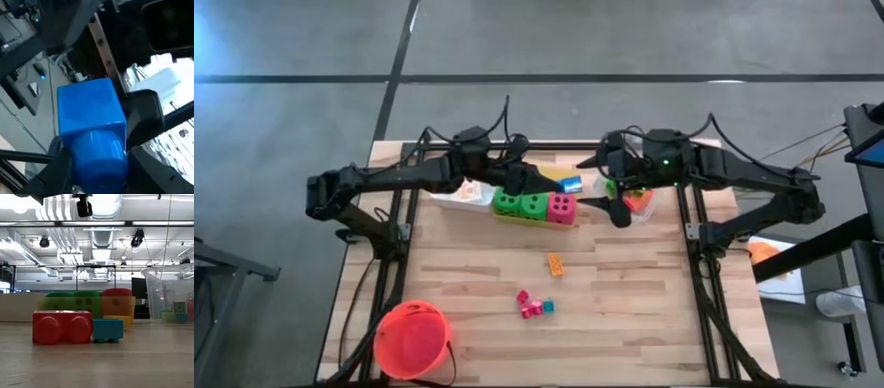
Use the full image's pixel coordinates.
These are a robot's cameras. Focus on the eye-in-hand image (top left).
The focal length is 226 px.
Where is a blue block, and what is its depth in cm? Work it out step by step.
Pixel: (92, 140)
Edges: (63, 145), (126, 132)
Size in pixels = √((126 − 63)² + (145 − 132)²) = 64 px
Actual size ≈ 3.0 cm
Distance from the camera = focal length × actual size / size in pixels = 226 × 3.0 / 64 = 10.6 cm
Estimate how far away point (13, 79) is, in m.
0.963
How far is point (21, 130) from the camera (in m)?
2.820
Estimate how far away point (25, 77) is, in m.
1.115
